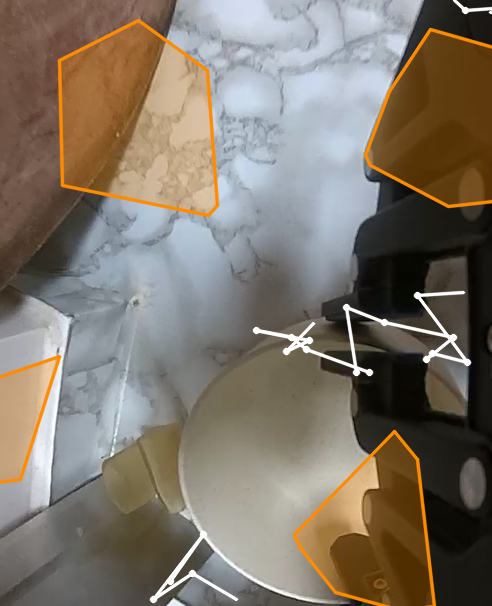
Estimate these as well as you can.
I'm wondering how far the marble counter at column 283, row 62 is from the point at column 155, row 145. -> 86 mm
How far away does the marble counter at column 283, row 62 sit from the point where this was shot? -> 227 mm
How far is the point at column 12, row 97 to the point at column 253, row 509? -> 192 mm
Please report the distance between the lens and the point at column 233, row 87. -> 241 mm
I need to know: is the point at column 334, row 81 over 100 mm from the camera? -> yep
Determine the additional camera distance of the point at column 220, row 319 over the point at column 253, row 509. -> 82 mm
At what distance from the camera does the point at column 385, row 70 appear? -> 208 mm
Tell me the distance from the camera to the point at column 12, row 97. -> 168 mm
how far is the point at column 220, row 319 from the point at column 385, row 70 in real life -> 155 mm
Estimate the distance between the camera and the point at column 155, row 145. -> 265 mm
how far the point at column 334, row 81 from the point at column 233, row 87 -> 54 mm
